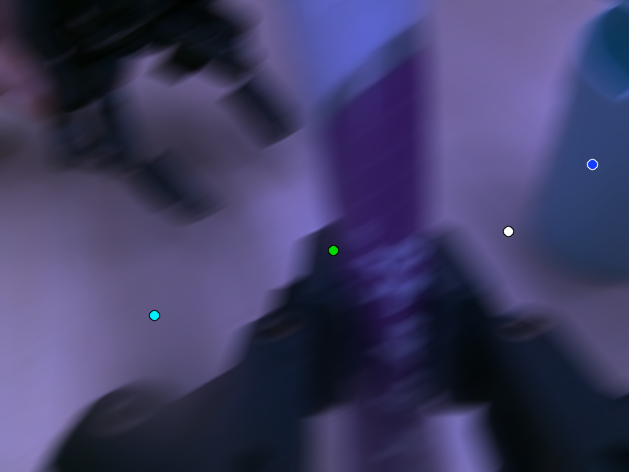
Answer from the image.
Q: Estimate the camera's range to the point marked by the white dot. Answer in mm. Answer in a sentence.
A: In camera coordinates, the point marked by the white dot has a depth of 225 millimetres.
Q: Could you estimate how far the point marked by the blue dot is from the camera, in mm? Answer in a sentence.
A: In camera coordinates, the point marked by the blue dot has a depth of 152 millimetres.
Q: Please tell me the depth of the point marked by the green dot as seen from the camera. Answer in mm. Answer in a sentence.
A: In camera coordinates, the point marked by the green dot has a depth of 93 millimetres.
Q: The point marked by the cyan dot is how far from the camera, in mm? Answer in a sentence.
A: The point marked by the cyan dot appears at a camera distance of 224 millimetres.
